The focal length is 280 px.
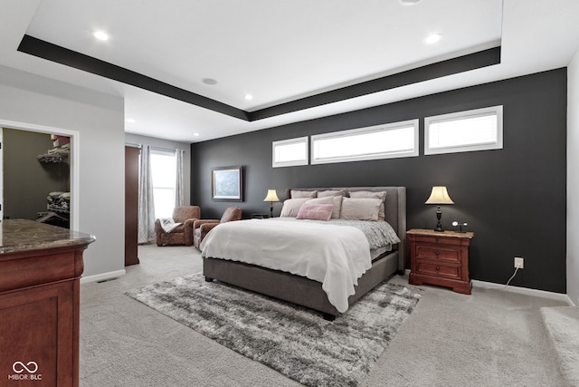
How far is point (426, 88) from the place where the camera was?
12.0ft

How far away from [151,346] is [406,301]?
2.44m

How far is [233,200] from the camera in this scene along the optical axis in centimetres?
659

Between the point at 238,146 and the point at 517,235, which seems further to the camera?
the point at 238,146

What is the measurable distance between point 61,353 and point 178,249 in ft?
15.9

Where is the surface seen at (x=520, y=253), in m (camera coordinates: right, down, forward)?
(2.70, 0.70, 3.28)

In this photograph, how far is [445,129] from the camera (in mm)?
3832

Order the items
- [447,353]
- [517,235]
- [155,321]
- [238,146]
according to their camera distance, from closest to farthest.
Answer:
[447,353] < [155,321] < [517,235] < [238,146]

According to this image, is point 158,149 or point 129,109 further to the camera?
point 158,149

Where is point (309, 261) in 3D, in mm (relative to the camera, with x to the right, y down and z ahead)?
(186, 619, 2568)

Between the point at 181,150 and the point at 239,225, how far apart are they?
187 inches

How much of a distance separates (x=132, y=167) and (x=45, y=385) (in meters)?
4.05

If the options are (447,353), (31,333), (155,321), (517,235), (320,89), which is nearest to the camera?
(31,333)

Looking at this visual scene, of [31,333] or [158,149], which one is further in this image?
[158,149]

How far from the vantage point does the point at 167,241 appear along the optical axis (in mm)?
6164

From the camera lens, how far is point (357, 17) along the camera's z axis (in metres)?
2.50

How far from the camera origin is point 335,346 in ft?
6.91

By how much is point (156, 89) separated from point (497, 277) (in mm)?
5003

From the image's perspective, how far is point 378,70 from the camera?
3590 millimetres

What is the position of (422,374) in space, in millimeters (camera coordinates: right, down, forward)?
(851, 1161, 1806)

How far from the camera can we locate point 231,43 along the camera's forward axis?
2936 mm

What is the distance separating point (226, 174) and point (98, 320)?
4453 mm

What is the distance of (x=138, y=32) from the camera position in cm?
272
